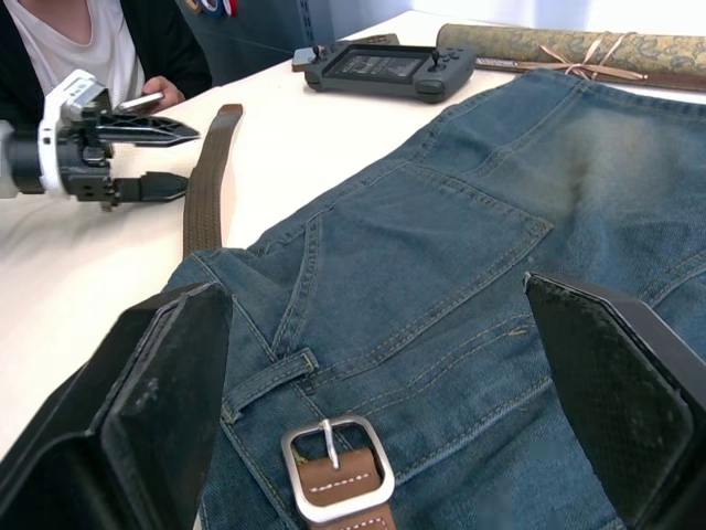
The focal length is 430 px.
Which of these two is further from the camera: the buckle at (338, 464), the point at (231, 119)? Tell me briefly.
Looks like the point at (231, 119).

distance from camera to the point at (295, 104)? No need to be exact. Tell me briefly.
Close to 537 mm.

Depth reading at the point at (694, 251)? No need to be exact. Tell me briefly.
249 mm or so.

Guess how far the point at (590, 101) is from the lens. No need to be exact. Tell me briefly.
It's roughly 412 mm from the lens.

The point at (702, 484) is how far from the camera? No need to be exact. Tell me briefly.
55 mm from the camera.

